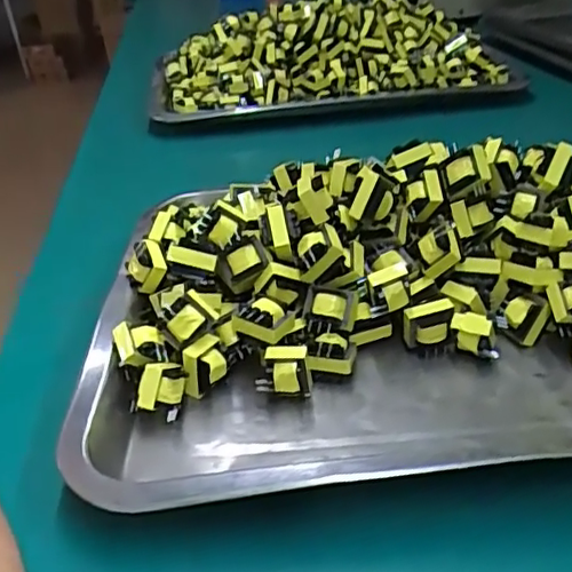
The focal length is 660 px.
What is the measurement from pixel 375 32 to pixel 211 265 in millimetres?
467

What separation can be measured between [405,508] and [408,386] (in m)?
0.075

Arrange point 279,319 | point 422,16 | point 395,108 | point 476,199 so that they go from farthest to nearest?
1. point 422,16
2. point 395,108
3. point 476,199
4. point 279,319

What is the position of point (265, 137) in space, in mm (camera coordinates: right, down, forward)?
(-19, -144, 646)

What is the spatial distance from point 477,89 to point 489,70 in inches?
1.87

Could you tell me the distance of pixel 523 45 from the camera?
0.935 meters

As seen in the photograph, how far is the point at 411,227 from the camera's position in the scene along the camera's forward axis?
367 millimetres

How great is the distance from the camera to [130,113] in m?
0.682

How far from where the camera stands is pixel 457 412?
0.299 meters

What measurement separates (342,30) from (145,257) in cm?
45.1

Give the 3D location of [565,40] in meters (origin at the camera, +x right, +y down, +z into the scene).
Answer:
(0.402, -0.352, 0.945)

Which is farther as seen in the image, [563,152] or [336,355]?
[563,152]

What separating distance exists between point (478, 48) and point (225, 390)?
553 mm

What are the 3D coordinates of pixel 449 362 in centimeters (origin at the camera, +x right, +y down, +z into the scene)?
(8.2, 3.9, 33.0)

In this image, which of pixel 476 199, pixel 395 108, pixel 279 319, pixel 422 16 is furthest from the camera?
pixel 422 16

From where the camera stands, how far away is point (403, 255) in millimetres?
350

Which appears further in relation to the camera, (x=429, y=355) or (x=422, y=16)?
(x=422, y=16)

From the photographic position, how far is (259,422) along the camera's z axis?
0.296 meters

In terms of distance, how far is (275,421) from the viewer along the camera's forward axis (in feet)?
0.973

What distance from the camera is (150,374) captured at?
287 millimetres

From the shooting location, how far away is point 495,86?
26.07 inches

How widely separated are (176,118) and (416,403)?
433mm

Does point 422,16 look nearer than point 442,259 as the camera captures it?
No
